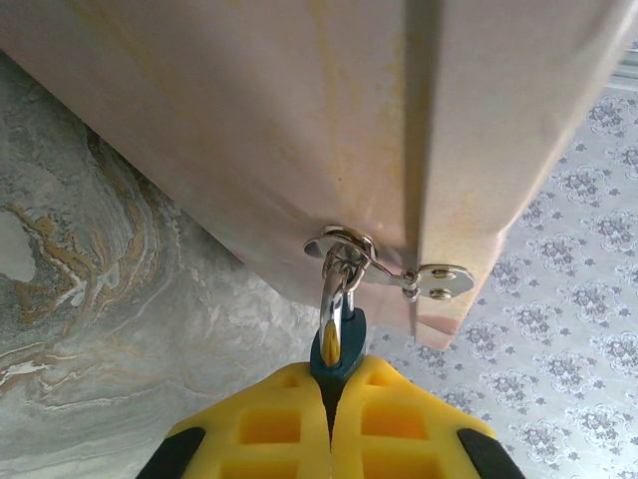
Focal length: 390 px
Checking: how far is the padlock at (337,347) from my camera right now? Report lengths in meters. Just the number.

0.081

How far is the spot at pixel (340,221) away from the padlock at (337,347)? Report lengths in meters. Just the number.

0.026

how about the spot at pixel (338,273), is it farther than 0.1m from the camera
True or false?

false

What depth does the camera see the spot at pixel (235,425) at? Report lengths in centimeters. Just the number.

6.4

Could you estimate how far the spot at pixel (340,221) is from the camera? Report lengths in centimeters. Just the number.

8.0

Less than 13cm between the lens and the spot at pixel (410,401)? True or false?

true

